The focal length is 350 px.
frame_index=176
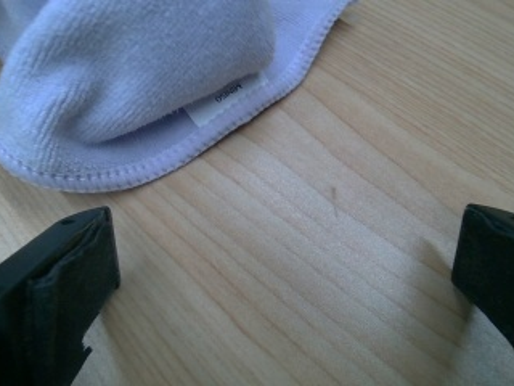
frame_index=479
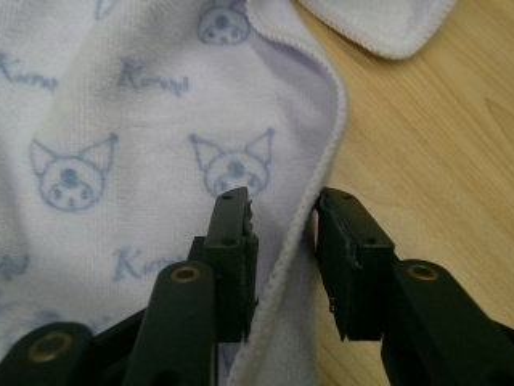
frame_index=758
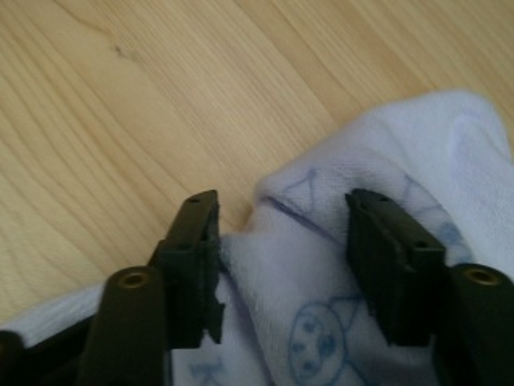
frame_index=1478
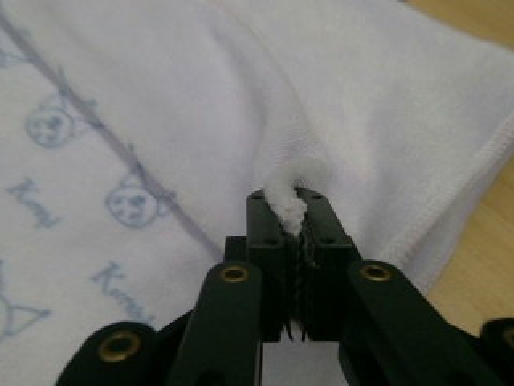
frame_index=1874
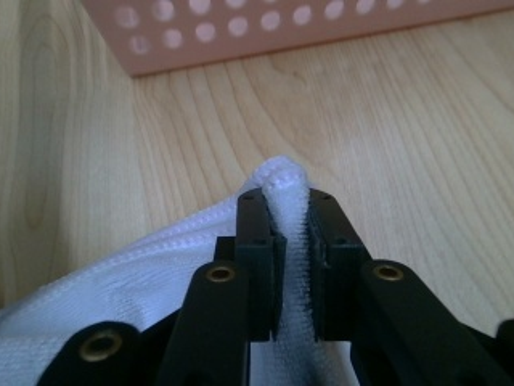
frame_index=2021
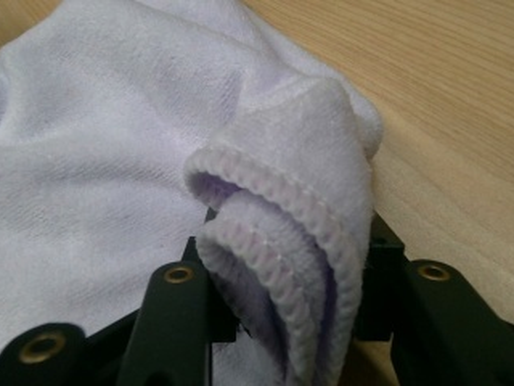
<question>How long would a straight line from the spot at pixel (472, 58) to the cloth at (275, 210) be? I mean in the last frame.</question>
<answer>Close to 11.9 cm.</answer>
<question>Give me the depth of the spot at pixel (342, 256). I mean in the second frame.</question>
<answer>About 7.5 cm from the camera.</answer>
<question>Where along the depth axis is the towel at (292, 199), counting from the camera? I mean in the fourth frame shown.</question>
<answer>About 9.6 cm from the camera.</answer>
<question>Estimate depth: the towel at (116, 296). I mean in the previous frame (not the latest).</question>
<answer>Estimated at 11.0 cm.</answer>
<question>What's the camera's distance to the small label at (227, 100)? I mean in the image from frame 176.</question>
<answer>Close to 12.5 cm.</answer>
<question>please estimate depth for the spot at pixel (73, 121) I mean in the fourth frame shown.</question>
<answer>About 14.7 cm from the camera.</answer>
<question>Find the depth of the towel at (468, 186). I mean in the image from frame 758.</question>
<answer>Maybe 13.5 cm.</answer>
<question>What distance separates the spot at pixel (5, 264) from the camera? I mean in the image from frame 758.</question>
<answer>11.7 cm from the camera.</answer>
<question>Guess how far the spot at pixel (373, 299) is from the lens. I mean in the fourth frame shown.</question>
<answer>About 6.2 cm from the camera.</answer>
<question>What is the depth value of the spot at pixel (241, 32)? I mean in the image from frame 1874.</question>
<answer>16.2 cm from the camera.</answer>
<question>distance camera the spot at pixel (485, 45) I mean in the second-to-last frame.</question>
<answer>About 17.9 cm.</answer>
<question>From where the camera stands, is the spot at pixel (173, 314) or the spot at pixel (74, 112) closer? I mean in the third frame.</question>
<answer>The spot at pixel (173, 314), it seems.</answer>
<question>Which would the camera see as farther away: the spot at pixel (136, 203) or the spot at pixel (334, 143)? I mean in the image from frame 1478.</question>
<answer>My answer is the spot at pixel (334, 143).</answer>
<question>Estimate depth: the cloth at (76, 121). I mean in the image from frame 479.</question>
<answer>Maybe 9.9 cm.</answer>
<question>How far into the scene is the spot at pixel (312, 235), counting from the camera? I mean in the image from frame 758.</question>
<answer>Looks like 10.8 cm.</answer>
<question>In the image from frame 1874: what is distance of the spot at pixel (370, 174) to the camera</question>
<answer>Roughly 15.4 cm.</answer>
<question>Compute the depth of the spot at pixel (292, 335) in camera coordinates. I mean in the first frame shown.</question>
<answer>Around 9.6 cm.</answer>
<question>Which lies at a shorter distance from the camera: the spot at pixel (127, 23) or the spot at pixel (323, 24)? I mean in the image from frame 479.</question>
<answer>The spot at pixel (127, 23) is the nearer one.</answer>
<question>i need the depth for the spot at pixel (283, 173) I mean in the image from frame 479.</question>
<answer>It's roughly 10.4 cm from the lens.</answer>
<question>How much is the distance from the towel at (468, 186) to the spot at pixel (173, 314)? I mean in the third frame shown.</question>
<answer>Somewhere around 12.0 cm.</answer>
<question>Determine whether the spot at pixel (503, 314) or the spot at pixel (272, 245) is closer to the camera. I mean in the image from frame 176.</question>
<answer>It looks like the spot at pixel (503, 314) is nearer.</answer>
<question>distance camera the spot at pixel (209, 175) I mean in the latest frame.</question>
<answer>7.7 cm.</answer>
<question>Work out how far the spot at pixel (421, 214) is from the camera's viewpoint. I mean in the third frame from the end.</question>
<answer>Somewhere near 11.8 cm.</answer>
